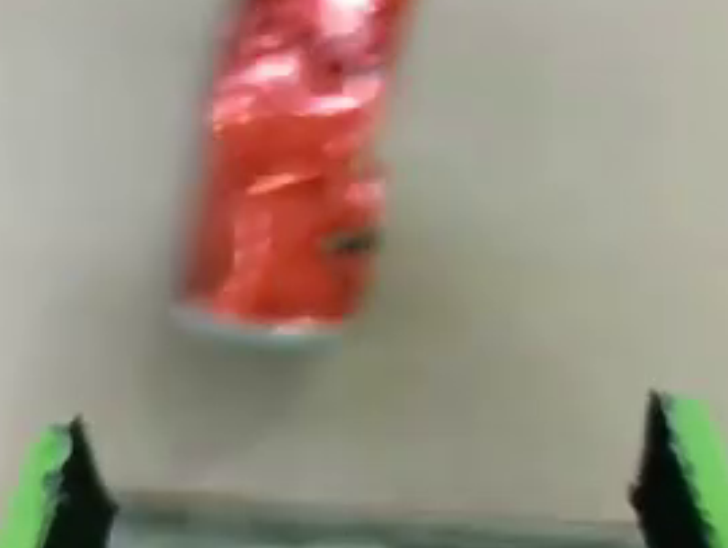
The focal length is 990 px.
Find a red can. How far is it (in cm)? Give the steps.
Location: (303, 109)
Edge pixels: (203, 94), (378, 127)
Apparent span = sqrt((378 - 203)**2 + (127 - 94)**2) = 178 px
Physical span ~ 5.0 cm
Distance = focal length * physical span / apparent span = 990 * 5.0 / 178 = 27.8 cm
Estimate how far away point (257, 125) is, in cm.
26.9
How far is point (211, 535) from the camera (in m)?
0.31
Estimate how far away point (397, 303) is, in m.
0.32
